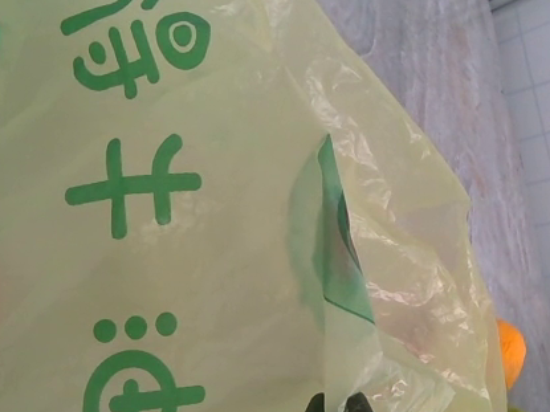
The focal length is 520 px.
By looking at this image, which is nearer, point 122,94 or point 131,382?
point 131,382

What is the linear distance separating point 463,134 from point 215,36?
42.1 centimetres

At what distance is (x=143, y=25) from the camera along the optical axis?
22.3cm

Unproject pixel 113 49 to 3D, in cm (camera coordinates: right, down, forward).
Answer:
(-6.4, -6.2, 21.9)

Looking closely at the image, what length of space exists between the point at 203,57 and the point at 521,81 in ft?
2.30

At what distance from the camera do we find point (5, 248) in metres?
0.19

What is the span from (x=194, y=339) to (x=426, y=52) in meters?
0.46

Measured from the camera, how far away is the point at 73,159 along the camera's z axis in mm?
200

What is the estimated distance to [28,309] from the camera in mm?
189

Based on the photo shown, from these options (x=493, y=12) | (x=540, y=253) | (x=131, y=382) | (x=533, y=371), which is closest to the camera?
(x=131, y=382)

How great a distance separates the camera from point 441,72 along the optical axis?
56.9cm

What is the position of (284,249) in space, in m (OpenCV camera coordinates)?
(0.004, 0.017, 0.204)

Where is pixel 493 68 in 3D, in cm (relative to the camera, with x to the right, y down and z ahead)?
(30.5, -19.3, 70.8)

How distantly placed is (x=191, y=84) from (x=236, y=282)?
85mm

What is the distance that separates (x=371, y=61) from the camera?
0.46 metres

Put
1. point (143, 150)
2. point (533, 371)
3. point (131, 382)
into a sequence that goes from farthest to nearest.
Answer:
1. point (533, 371)
2. point (143, 150)
3. point (131, 382)

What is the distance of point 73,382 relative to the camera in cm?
18.5

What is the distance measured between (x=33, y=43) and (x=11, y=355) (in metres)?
0.12

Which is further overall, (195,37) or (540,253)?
(540,253)

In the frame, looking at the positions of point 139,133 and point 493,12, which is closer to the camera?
point 139,133

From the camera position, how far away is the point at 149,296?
193 mm

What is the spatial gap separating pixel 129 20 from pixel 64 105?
0.04 m

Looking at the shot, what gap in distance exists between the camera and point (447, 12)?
622mm
